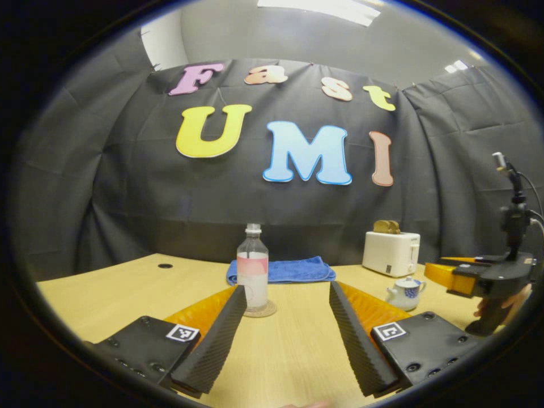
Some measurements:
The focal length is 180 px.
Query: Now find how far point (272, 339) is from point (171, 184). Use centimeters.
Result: 73.5 cm
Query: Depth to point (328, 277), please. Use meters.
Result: 0.528 m
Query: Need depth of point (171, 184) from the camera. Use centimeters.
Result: 70.0 cm
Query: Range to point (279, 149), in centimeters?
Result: 75.3 cm
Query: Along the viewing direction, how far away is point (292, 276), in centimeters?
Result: 53.5 cm
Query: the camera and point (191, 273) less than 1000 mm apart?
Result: yes
